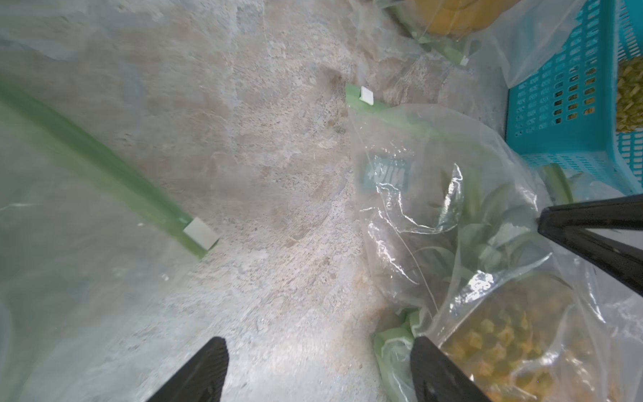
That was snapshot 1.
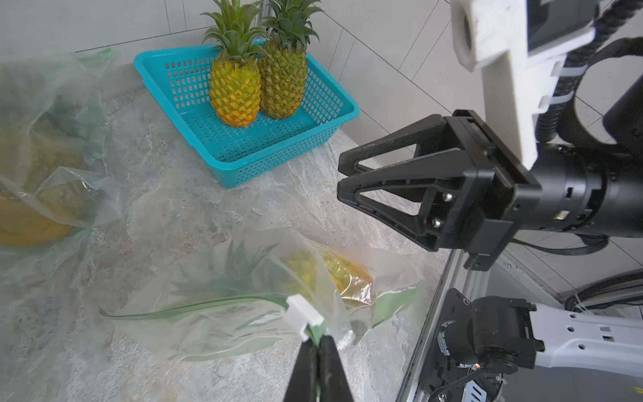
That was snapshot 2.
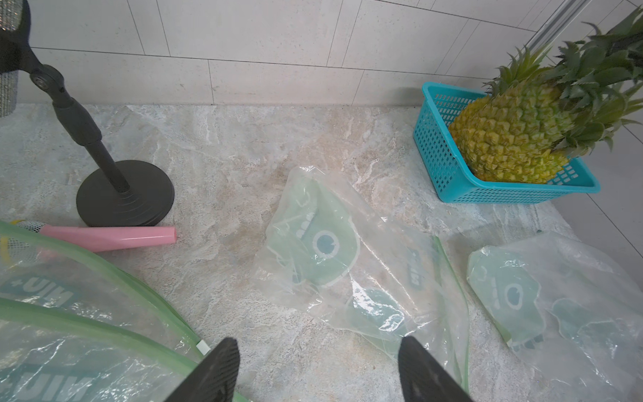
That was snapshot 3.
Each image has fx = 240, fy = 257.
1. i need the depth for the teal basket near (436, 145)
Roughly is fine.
49 cm
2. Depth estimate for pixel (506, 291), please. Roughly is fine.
41 cm
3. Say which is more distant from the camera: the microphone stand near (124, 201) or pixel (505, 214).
pixel (505, 214)
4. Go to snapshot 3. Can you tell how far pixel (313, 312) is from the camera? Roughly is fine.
33 cm
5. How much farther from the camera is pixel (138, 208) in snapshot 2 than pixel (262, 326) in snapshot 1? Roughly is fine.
22 cm
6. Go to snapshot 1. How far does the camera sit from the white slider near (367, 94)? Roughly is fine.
20 cm
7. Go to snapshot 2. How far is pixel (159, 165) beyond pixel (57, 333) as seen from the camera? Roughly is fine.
14 cm
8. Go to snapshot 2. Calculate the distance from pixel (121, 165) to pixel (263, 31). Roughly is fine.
31 cm
